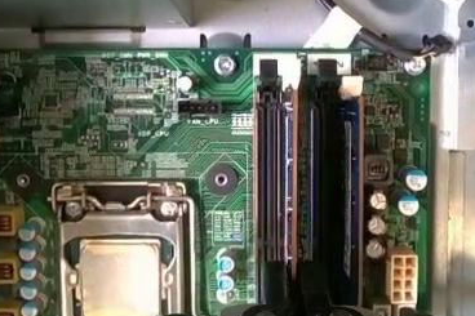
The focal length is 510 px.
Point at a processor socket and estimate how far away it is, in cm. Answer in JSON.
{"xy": [127, 231], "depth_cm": 19.0}
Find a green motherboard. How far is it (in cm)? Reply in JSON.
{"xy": [43, 201], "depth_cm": 19.2}
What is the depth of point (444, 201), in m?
0.209
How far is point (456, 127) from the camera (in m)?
0.201
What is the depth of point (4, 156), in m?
0.191
